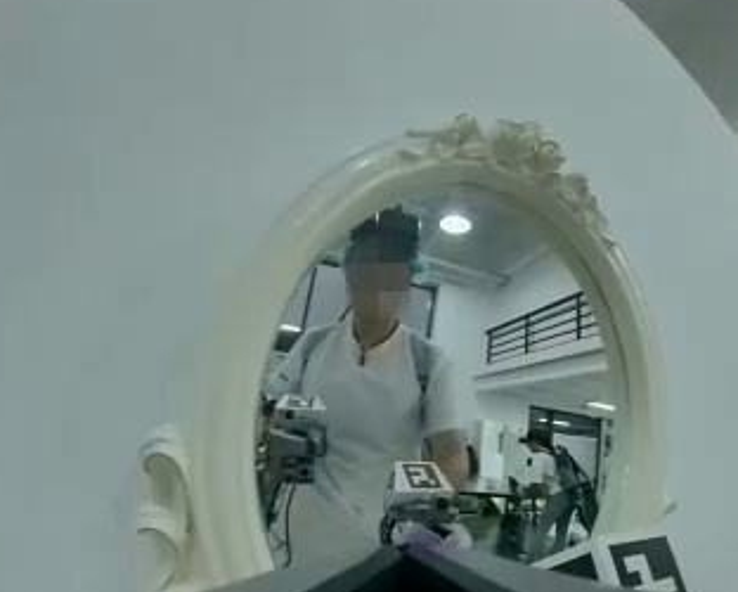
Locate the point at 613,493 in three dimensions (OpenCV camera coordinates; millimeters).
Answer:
(324, 246, 359)

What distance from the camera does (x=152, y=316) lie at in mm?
283

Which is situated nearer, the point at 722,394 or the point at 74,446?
the point at 74,446

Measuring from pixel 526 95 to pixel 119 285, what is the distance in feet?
1.861

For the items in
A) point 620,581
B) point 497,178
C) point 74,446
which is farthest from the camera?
point 497,178

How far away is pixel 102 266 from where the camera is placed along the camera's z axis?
0.934 feet

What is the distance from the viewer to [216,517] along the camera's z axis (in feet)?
0.766

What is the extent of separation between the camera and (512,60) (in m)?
0.520

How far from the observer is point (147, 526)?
8.74 inches

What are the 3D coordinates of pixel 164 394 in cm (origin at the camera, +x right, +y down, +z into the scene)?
(-17.1, 7.5, 26.8)

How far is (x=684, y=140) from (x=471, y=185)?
2.330 feet

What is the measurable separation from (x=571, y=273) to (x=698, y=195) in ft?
1.611

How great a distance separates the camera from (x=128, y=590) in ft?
0.666

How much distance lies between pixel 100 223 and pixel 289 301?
193 millimetres

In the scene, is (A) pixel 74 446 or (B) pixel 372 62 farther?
(B) pixel 372 62

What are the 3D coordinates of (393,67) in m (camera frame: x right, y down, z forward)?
(0.028, -0.292, 0.436)

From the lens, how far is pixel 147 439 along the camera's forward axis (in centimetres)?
25.2

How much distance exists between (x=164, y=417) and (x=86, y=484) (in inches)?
3.55

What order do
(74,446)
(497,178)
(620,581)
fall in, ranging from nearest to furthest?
1. (620,581)
2. (74,446)
3. (497,178)

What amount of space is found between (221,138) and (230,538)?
14.48 inches

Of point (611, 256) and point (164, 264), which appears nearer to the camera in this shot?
point (164, 264)

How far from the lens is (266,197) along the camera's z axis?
33.9 centimetres

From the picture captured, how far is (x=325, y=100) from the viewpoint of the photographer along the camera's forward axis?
1.283 ft
